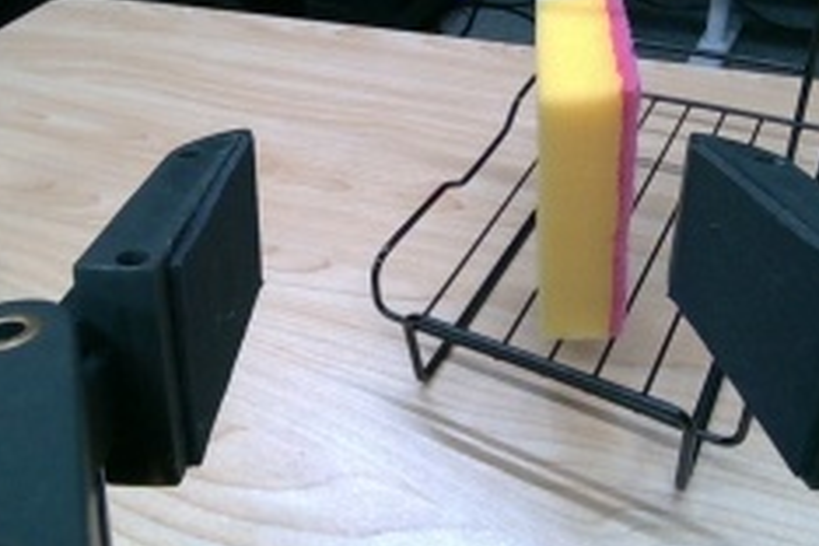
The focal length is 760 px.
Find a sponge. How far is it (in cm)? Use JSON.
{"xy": [582, 43], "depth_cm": 24.1}
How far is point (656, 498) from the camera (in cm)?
26.7
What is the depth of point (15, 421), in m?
0.055
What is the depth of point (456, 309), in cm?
34.9
